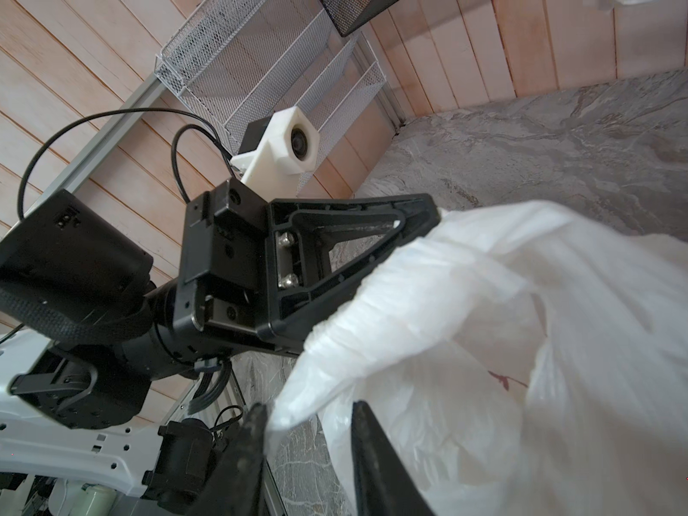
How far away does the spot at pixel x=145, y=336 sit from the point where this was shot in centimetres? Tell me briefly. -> I'd say 14.9 cm.
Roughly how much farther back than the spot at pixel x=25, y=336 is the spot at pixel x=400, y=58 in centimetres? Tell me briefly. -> 47.4 cm.
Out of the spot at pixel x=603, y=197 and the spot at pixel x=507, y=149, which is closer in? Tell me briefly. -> the spot at pixel x=603, y=197
